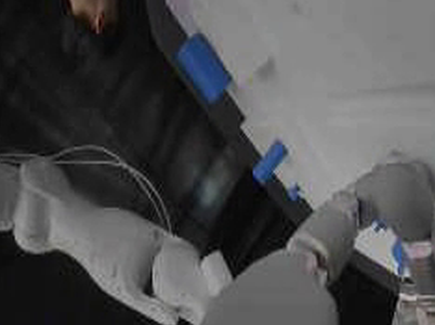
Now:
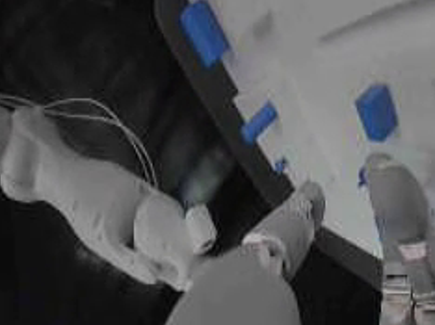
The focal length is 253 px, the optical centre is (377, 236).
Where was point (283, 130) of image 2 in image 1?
[296, 166]
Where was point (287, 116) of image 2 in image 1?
[299, 155]
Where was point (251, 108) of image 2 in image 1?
[262, 141]
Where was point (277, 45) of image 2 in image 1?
[283, 88]
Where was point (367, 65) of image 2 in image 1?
[382, 133]
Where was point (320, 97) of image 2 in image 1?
[333, 144]
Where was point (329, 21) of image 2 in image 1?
[339, 83]
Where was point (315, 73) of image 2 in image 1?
[325, 121]
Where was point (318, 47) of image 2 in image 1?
[328, 99]
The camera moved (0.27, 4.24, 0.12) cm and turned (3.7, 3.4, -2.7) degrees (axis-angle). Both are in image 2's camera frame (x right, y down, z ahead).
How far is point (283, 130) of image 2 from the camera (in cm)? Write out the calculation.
In image 1: (296, 166)
Lens distortion: too large to triangulate
Estimated depth ≈ 24.9 cm
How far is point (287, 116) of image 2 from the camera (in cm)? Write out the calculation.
In image 1: (299, 155)
Lens distortion: too large to triangulate
Estimated depth ≈ 22.3 cm
